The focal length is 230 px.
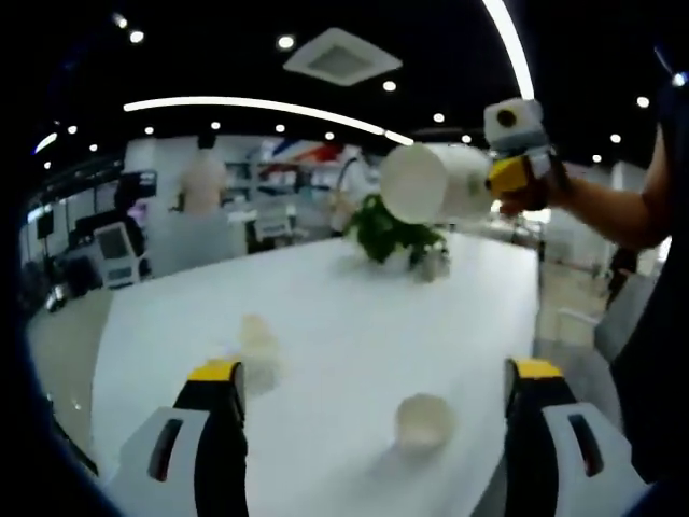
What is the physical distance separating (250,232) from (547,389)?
3018mm

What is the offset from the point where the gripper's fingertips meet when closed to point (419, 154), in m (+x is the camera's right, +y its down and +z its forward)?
(0.035, -0.121, 0.008)

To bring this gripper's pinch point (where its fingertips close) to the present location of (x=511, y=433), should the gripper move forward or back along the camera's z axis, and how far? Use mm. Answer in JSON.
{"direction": "back", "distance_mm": 71}

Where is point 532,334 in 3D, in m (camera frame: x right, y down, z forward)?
(0.457, 0.193, 0.499)

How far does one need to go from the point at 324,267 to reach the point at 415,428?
81.2 centimetres

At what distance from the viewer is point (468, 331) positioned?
537 mm

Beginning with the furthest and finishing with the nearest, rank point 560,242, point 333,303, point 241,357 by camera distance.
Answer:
point 560,242, point 333,303, point 241,357

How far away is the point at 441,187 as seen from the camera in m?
0.13

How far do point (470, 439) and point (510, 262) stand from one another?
1213mm

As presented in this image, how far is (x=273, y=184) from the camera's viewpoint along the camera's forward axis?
16.172 ft

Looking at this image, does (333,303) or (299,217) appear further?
(299,217)

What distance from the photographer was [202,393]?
0.06 meters

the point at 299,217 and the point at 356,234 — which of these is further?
the point at 299,217

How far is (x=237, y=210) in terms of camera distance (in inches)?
171.21

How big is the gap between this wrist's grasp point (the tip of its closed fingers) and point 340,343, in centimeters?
38.5

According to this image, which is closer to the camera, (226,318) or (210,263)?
(226,318)

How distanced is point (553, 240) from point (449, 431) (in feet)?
18.61

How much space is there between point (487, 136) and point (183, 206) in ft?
7.74

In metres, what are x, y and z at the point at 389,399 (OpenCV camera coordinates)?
(0.036, 0.225, 0.338)

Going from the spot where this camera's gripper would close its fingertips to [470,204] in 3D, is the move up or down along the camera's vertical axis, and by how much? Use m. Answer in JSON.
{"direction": "up", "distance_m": 0.093}

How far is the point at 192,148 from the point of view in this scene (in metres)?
3.27

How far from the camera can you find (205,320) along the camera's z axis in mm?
496

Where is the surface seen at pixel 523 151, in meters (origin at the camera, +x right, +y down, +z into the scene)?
(0.190, -0.138, 0.207)

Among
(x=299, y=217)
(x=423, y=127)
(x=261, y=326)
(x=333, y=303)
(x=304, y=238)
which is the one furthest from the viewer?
(x=423, y=127)

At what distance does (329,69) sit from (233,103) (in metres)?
1.72

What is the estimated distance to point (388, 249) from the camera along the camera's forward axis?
835 millimetres

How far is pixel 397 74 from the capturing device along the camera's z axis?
2.66m
